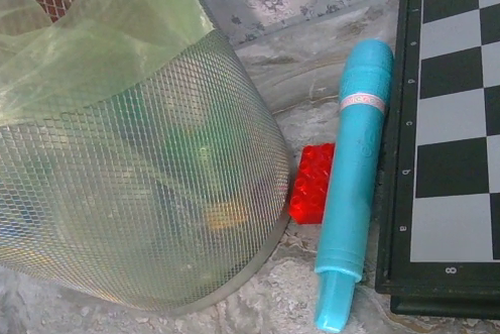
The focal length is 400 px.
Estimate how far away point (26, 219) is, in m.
0.196
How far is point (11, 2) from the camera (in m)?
0.130
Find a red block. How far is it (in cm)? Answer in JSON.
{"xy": [307, 200], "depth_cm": 30.0}
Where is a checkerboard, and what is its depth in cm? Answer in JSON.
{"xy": [491, 220], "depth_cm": 20.7}
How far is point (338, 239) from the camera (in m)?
0.258
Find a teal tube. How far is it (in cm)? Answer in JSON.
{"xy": [365, 82], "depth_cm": 30.3}
